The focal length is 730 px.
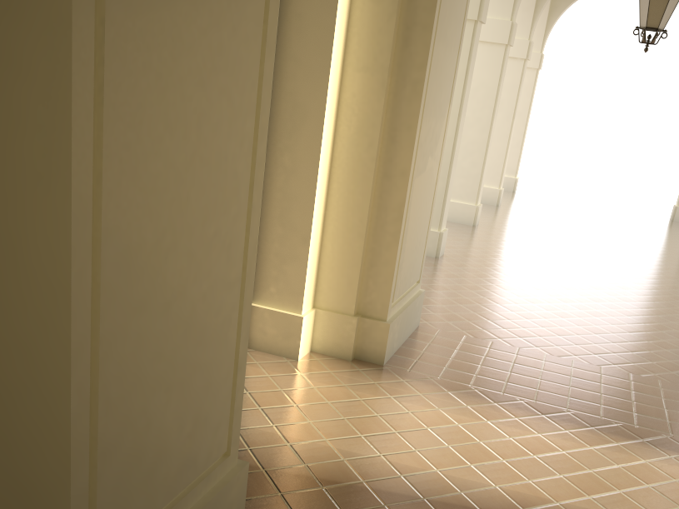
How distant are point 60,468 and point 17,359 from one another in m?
0.41

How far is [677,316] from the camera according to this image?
33.6ft

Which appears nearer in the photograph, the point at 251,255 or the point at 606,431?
the point at 251,255

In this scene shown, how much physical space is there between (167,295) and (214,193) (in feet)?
1.65

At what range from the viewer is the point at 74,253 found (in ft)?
7.74

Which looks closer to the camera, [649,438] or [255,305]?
[649,438]

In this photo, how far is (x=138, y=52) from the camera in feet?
8.25

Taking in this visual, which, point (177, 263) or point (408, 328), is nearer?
point (177, 263)

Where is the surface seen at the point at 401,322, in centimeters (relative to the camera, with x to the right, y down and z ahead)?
(63, 69, 730)

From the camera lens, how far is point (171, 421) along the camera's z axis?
315 centimetres

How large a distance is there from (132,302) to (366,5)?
4.35 metres

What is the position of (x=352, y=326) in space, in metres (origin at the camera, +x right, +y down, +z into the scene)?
(0.12, 0.68, 6.82)

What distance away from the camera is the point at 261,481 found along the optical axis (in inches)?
181

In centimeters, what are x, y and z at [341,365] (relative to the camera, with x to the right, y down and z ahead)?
(1, 103, 675)

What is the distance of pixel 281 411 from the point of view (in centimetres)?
562

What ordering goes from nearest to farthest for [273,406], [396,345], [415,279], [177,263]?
[177,263] < [273,406] < [396,345] < [415,279]

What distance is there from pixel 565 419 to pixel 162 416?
419 centimetres

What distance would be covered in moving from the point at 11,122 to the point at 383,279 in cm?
472

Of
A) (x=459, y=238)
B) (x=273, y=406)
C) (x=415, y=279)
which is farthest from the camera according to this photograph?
(x=459, y=238)

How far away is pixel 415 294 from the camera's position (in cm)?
793

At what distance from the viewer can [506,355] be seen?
763 cm

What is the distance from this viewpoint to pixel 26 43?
2260 millimetres

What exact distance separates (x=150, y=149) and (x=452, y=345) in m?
5.56
